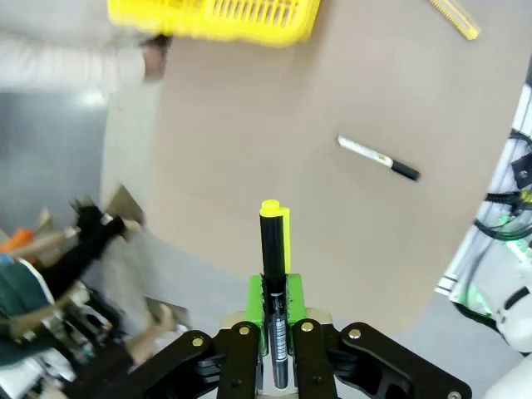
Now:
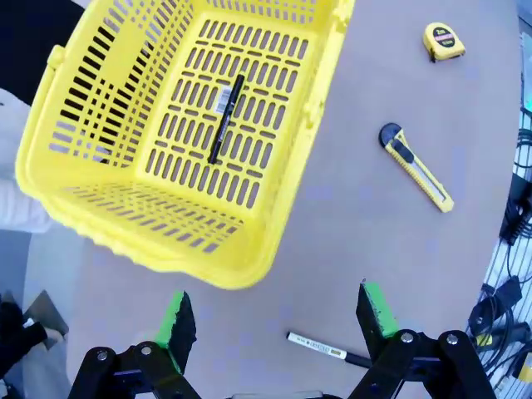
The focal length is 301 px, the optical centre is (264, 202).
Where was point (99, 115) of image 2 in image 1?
out of view
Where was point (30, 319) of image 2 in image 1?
[109, 217]
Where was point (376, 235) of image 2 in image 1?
[409, 53]
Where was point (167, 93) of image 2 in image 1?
out of view
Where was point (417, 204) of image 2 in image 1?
[444, 31]
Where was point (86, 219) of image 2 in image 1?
[170, 24]
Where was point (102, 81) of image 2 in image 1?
out of view
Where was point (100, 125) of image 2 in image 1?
out of view
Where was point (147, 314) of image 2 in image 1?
[218, 135]
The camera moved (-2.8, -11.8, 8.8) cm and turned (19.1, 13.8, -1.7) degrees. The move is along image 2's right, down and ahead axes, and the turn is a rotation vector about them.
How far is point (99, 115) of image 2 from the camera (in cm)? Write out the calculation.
Same point in image 1: out of view, so can't triangulate
Depth: about 30.9 cm
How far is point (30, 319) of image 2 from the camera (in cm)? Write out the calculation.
Same point in image 1: (109, 217)
Lens distortion: too large to triangulate
Depth: about 136.0 cm
